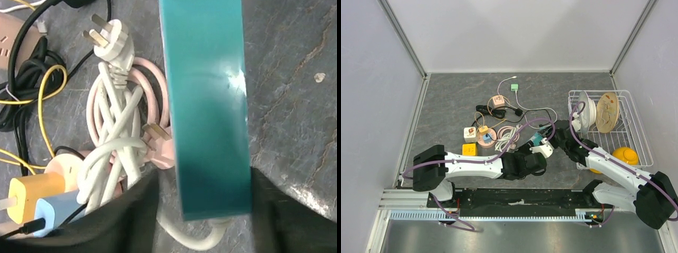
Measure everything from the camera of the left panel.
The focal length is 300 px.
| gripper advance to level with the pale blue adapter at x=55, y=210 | 0.035 m |
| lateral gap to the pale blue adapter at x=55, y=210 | Left 0.131 m |
